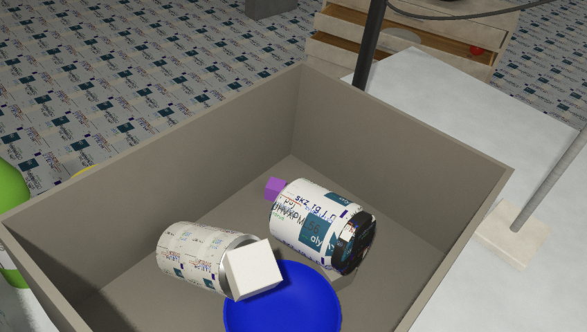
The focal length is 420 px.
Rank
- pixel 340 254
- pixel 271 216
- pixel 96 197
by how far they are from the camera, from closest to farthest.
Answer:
pixel 96 197, pixel 340 254, pixel 271 216

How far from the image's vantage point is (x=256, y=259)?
0.365m

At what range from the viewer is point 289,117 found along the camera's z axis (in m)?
0.613

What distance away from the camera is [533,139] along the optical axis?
2.573 feet

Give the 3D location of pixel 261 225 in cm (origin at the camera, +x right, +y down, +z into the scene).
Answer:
(-4.4, 8.1, 56.8)

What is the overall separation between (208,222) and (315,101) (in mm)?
223

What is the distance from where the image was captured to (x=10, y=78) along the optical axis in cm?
177.6

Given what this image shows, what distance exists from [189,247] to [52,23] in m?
2.217

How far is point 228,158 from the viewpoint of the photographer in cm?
54.5

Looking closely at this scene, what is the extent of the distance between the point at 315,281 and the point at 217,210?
0.176 meters

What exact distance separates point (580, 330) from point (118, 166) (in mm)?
565

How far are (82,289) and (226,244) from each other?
0.181 m

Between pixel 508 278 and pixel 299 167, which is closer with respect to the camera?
pixel 508 278

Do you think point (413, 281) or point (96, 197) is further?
point (413, 281)

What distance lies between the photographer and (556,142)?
0.786m

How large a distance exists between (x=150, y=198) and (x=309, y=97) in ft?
0.845

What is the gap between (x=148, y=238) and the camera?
49.9cm

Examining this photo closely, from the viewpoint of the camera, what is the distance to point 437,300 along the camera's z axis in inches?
20.30

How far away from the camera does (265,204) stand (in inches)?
23.46

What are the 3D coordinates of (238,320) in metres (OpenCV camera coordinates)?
(-0.060, 0.170, 0.456)

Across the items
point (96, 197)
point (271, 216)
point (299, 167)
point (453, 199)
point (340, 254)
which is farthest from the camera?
point (299, 167)

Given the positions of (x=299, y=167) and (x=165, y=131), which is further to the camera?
(x=299, y=167)

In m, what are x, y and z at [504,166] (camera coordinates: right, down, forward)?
(0.228, 0.000, 0.450)
